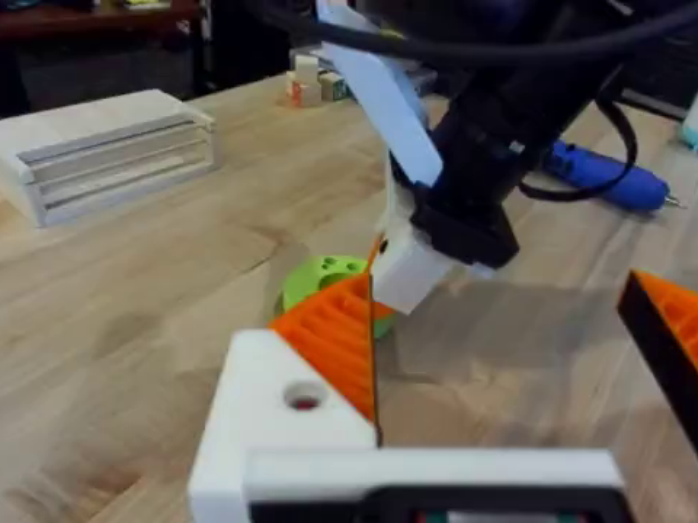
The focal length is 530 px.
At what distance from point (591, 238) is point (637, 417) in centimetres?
22.4

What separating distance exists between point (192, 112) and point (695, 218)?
1.839ft

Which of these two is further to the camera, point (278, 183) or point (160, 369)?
point (278, 183)

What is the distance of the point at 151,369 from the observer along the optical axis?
0.353 meters

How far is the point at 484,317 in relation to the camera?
0.419 metres

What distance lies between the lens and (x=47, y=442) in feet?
1.004

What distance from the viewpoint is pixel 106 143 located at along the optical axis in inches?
19.77

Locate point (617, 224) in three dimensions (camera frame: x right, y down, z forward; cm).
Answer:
(28.8, -4.0, 55.5)

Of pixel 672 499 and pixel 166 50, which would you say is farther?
pixel 166 50

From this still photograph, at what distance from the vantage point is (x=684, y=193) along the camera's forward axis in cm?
62.7

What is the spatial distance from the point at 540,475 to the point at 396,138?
7.87 inches

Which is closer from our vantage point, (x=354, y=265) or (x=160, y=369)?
(x=160, y=369)

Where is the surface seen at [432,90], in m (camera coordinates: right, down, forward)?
(0.130, -0.265, 0.818)

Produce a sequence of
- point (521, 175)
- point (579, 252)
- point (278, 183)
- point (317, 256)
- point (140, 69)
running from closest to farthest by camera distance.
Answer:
point (521, 175), point (317, 256), point (579, 252), point (278, 183), point (140, 69)

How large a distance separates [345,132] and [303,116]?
6.9 cm

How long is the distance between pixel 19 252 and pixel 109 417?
19.5cm

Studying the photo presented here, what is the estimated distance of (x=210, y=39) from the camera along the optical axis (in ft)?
8.912

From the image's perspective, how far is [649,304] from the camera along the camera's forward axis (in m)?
0.150

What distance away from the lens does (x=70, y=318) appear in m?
0.383

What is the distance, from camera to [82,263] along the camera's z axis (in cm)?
43.2

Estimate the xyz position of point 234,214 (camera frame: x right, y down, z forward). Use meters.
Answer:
(-0.107, -0.045, 0.507)

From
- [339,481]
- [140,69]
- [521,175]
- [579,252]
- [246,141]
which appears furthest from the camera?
[140,69]

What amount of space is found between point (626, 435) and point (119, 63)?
3535 millimetres
